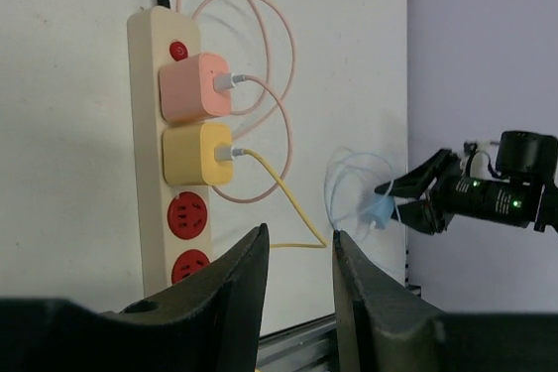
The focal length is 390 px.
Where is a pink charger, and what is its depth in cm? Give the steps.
Pixel: (195, 86)
Edges: (191, 55), (197, 120)
Apparent size = √((197 − 191)² + (120 − 55)²) = 65 px
True size ≈ 4.3 cm
Depth = focal length × true size ÷ apparent size = 390 × 4.3 ÷ 65 = 25.8 cm
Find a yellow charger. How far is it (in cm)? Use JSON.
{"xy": [196, 154], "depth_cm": 25.7}
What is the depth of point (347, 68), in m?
0.592
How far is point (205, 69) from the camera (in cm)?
25.9
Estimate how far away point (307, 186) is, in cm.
49.3
